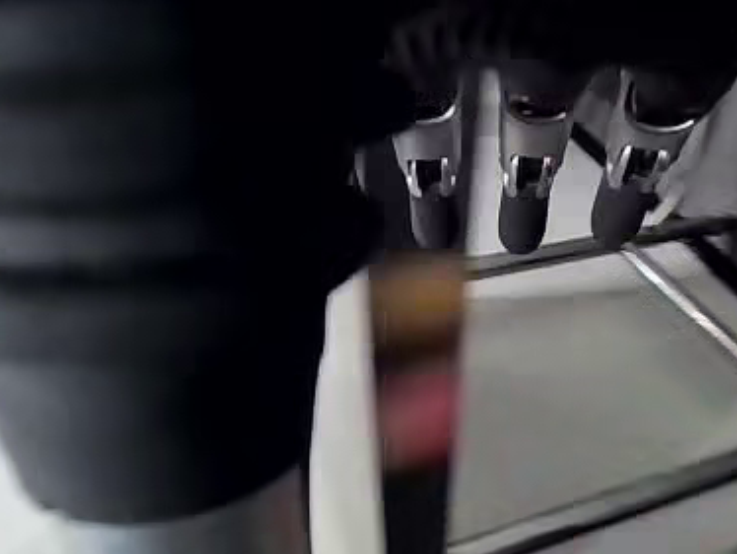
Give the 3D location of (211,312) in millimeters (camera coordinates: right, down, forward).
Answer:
(-16, 4, 62)

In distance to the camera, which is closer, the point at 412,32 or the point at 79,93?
the point at 79,93

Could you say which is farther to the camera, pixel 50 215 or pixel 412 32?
pixel 412 32

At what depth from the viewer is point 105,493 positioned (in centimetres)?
7.2

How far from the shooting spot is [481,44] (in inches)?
3.28

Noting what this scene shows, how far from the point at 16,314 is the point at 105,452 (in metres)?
0.018

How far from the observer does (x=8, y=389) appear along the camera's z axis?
0.215ft

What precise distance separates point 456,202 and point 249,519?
12.3 cm

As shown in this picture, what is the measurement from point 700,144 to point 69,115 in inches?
40.34

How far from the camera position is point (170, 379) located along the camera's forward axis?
65 mm

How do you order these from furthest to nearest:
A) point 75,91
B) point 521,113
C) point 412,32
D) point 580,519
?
1. point 580,519
2. point 521,113
3. point 412,32
4. point 75,91

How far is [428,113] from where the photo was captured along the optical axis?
0.428 feet

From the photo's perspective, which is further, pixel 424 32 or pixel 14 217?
pixel 424 32

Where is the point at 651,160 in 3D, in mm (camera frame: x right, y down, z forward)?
(73, -30, 152)

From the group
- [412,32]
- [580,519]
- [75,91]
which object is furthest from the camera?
[580,519]

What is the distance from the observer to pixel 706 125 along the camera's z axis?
0.889m

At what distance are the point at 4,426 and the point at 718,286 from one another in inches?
39.94

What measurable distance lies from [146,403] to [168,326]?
0.033 ft

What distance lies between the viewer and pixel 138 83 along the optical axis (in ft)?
0.170

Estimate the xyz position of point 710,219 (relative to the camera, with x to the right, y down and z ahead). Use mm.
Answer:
(531, -91, 897)

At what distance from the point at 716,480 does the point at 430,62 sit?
2.064 ft

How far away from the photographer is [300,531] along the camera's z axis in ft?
0.289

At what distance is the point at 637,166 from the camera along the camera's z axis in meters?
0.155
